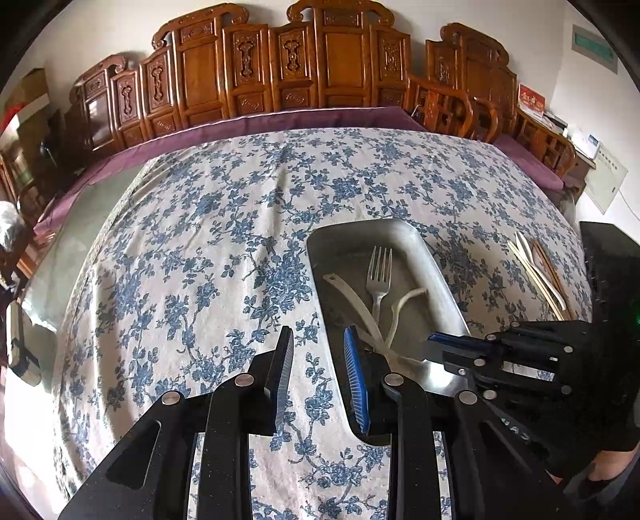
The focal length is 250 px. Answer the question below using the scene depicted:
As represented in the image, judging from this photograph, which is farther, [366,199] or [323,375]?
[366,199]

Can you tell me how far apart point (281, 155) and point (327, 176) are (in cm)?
12.3

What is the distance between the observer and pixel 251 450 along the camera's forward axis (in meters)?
0.171

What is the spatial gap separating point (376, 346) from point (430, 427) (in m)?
0.166

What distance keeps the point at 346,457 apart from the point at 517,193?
0.620 meters

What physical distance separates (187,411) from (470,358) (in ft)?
0.516

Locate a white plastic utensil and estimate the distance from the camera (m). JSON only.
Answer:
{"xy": [352, 298], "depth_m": 0.242}

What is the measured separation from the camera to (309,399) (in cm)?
20.2

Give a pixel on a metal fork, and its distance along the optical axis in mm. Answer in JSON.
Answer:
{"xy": [379, 276], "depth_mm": 273}

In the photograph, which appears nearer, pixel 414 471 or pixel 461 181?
pixel 414 471

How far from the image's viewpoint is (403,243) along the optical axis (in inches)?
10.67

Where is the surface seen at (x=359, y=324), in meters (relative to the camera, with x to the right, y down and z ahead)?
(0.040, 0.053, 0.244)

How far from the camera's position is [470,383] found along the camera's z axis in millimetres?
119

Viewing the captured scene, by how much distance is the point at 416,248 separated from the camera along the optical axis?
25.5 centimetres

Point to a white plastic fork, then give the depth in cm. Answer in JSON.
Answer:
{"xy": [395, 315], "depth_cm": 24.7}

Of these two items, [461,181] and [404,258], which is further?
[461,181]

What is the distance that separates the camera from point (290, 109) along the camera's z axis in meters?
1.010

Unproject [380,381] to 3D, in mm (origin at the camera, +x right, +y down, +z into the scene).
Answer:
(21, 38, 78)

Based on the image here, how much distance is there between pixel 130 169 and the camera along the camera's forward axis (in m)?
0.501

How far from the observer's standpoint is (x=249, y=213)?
35.1 centimetres

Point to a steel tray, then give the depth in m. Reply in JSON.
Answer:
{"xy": [434, 268], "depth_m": 0.225}
